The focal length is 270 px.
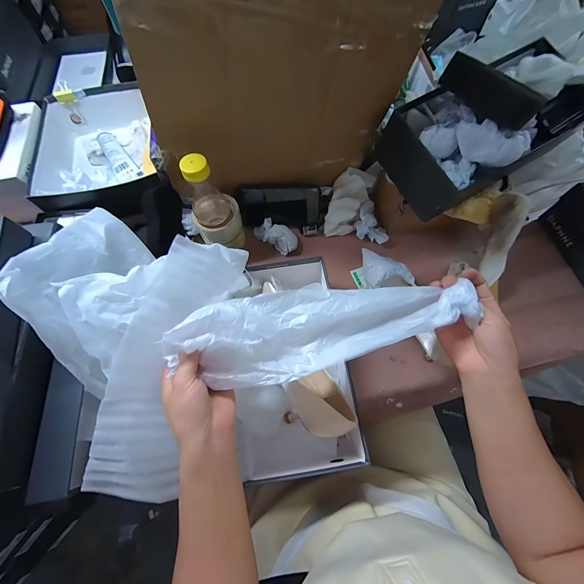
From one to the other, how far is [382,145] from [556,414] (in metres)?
1.005

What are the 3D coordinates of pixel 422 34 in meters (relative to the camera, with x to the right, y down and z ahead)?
(0.164, -0.327, 0.335)

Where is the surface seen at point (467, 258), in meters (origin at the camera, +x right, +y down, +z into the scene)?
(0.357, -0.068, 0.542)

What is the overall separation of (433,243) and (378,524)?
0.488m

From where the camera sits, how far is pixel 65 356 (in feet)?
0.916

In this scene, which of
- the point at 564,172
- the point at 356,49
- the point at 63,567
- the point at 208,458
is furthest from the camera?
the point at 63,567

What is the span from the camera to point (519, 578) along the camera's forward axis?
0.734ft

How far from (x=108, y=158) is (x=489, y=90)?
0.748 m

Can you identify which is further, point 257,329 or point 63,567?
point 63,567

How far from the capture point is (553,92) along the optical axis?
0.334 meters

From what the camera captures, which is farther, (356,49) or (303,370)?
(356,49)

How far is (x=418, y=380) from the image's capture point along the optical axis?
0.455 m

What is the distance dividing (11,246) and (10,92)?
65.6 centimetres

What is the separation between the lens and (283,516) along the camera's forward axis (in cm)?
42.5

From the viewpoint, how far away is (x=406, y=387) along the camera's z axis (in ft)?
1.508

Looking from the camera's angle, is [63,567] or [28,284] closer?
[28,284]

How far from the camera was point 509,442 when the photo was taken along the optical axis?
285mm

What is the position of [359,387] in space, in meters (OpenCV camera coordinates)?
(0.110, 0.157, 0.438)

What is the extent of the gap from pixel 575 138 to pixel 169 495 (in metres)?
0.778

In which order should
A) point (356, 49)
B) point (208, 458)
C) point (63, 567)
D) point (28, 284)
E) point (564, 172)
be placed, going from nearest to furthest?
point (208, 458) < point (28, 284) < point (356, 49) < point (564, 172) < point (63, 567)

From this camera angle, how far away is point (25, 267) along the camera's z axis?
280mm

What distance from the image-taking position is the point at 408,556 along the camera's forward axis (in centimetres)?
25.1

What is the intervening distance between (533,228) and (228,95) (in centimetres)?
65.1
